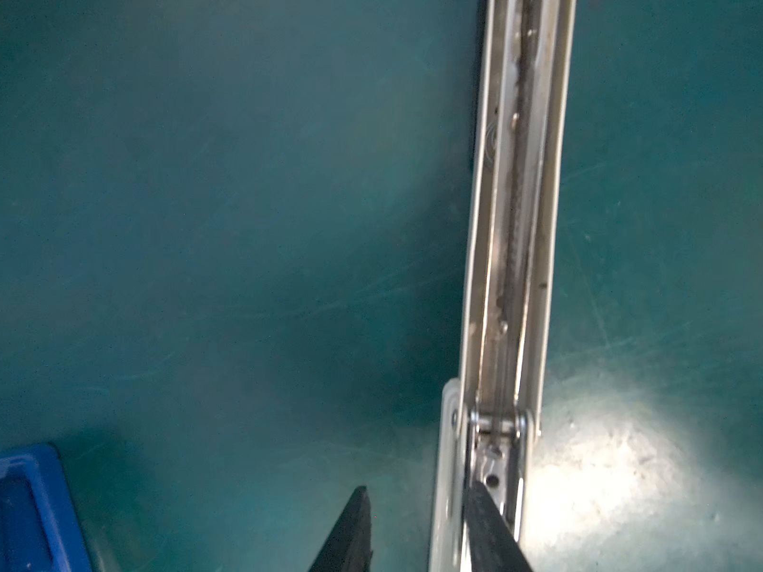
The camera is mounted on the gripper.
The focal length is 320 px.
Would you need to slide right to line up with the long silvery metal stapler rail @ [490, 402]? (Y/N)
Y

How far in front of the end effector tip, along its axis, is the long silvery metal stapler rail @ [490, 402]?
1.9 cm from the fingertips.

